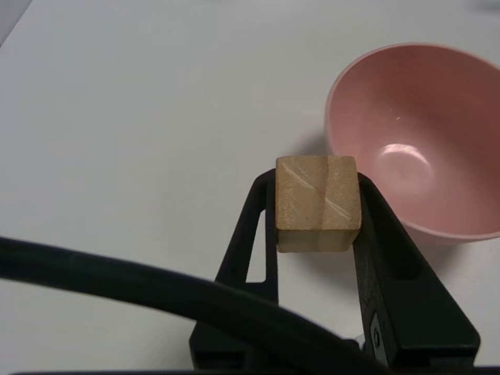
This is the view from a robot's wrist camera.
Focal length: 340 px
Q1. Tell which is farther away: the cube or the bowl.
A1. Farther: the bowl

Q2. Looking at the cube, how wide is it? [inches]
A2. Close to 1.2 inches.

